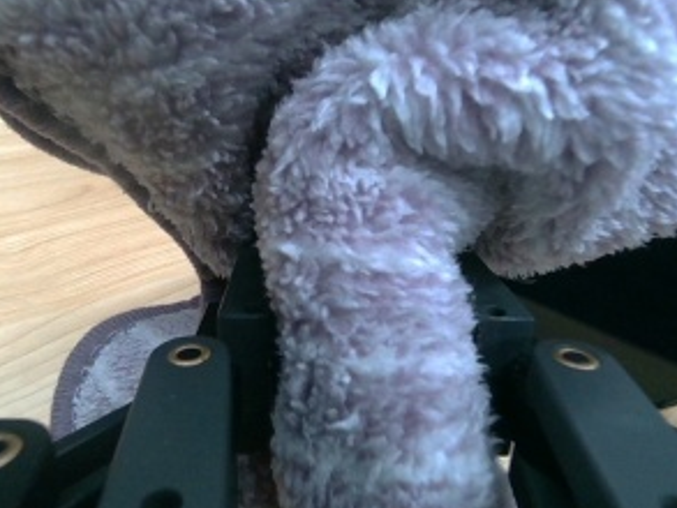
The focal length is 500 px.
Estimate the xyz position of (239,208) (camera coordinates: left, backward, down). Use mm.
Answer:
(18, -89, -8)

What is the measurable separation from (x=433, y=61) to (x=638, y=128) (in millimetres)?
27

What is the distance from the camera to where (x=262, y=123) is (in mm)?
79

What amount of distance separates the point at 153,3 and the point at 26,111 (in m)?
0.031

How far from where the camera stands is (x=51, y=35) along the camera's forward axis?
6.7 cm

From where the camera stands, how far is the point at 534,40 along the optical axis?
0.215ft

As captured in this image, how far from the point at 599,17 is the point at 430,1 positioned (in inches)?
0.82

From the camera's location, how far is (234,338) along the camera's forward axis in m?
0.075

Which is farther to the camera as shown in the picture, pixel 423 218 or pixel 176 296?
pixel 176 296

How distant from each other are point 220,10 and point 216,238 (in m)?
0.042

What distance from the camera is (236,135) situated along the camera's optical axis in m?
0.080

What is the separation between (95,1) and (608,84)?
6.8cm

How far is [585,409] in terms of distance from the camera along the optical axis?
6.3 centimetres

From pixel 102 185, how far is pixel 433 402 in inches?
10.71

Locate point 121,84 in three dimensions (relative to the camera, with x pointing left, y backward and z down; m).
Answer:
(0.033, -0.072, -0.026)

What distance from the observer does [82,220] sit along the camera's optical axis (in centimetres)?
25.6

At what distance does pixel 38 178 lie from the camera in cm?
27.6

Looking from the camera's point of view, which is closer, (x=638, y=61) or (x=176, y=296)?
(x=638, y=61)

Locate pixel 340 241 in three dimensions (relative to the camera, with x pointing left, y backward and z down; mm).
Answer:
(0, -67, -2)

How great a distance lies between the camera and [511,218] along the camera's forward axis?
8.0cm

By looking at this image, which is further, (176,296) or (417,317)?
(176,296)
